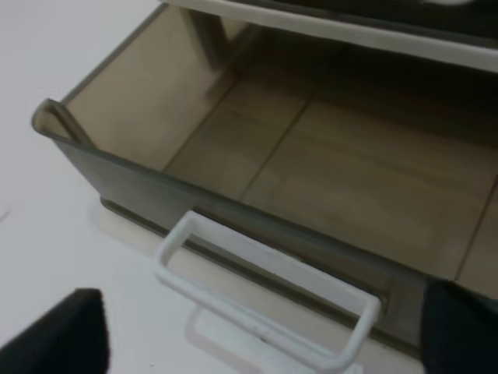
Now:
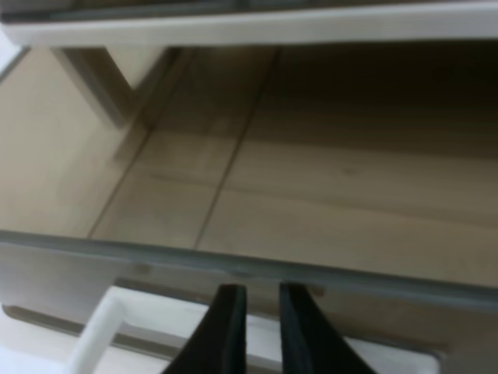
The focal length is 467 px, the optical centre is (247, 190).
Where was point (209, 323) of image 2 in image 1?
on the gripper
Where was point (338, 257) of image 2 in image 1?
[365, 200]
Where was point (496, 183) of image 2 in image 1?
[497, 167]
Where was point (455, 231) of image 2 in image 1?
[456, 196]
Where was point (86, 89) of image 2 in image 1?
[197, 39]
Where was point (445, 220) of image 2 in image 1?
[451, 187]
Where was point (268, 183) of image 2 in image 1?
[323, 137]
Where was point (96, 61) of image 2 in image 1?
[209, 18]
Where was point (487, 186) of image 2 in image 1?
[490, 168]
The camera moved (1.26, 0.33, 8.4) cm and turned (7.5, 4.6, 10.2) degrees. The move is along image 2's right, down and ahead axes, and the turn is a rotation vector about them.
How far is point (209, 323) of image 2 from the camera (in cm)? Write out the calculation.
Same point in image 1: it moves with the camera, so can't triangulate
Depth ≈ 9.2 cm
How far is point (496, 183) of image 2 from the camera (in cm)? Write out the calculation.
Same point in image 1: (497, 167)
Lens distortion: small
With the camera's turn undone = (497, 167) rotated by (-7.5, -4.6, -10.2) degrees = (448, 189)
Disparity in x = 448 − 496 = -48 px
Pixels from centre = 448 − 247 = 201 px
Depth = (focal length × move right − pixels from centre × move ahead) ÷ disparity = (467 × 1.26 − 201 × 8.4) ÷ (-48) = (588.42 − 1688.4) ÷ (-48) = -1099.98 ÷ (-48) = 22.9 cm
